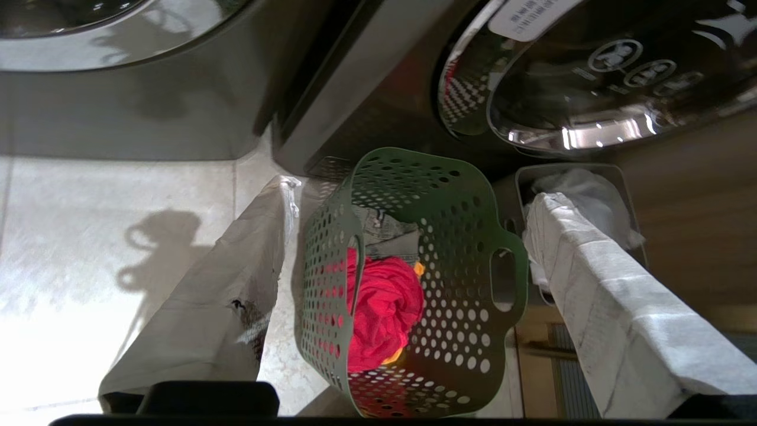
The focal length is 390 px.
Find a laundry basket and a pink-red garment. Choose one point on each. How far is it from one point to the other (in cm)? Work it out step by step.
Laundry basket: pixel (429, 190), depth ≈ 73.3 cm
Pink-red garment: pixel (390, 293), depth ≈ 63.3 cm
Offset in the image plane ≈ 19.2 cm
Depth offset = 73.3 - 63.3 = 10.0 cm
Total distance = sqrt(offset in the image plane^2 + depth offset^2) = sqrt(19.2^2 + 10.0^2) = 21.6 cm
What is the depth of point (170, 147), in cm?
63.8
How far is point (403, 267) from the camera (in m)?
0.70
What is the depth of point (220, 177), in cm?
74.3
